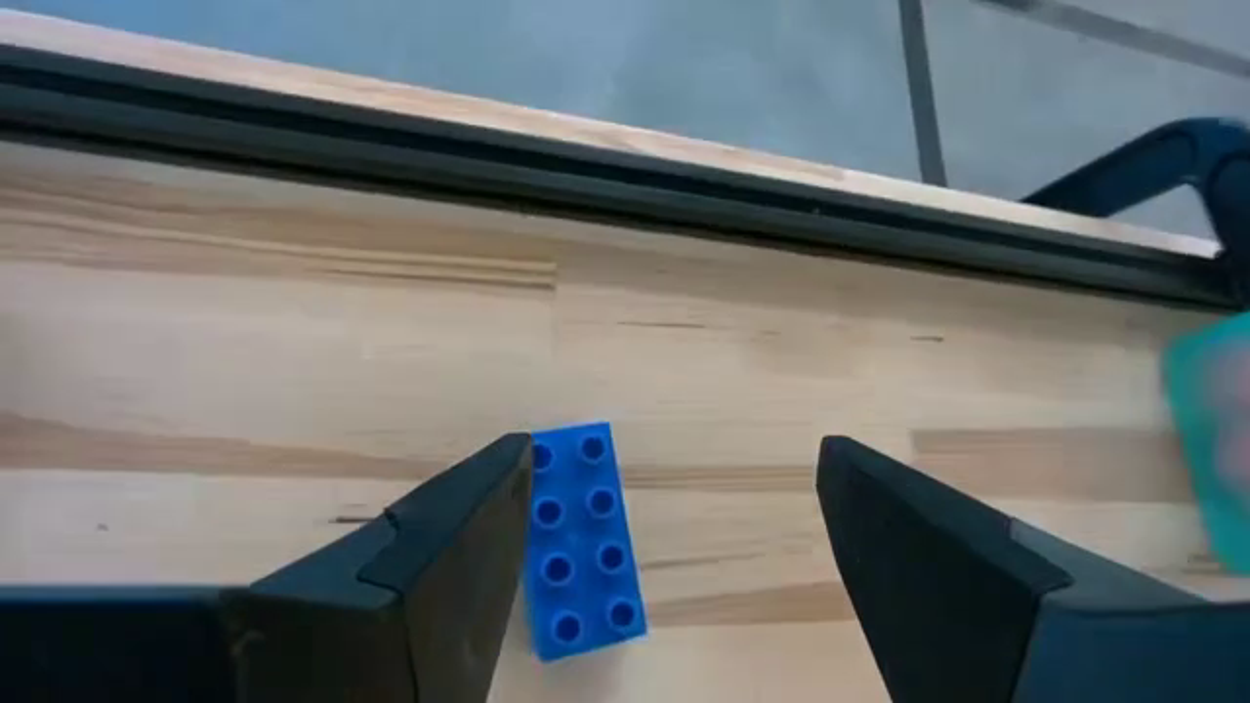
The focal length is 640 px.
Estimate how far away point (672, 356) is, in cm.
23.1
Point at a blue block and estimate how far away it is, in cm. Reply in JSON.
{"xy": [583, 537], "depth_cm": 18.6}
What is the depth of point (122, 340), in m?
0.182
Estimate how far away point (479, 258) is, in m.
0.219
